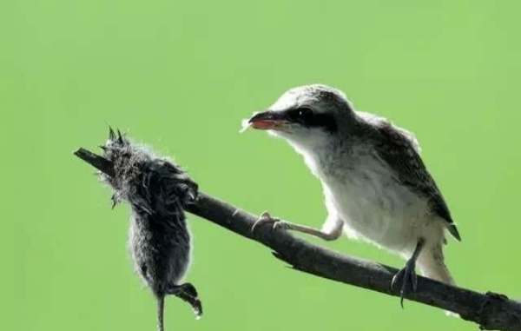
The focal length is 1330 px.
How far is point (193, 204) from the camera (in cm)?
51.2
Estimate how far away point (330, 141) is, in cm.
60.6
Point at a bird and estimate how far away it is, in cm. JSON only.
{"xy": [365, 180], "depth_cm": 62.2}
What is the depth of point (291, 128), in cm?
57.0
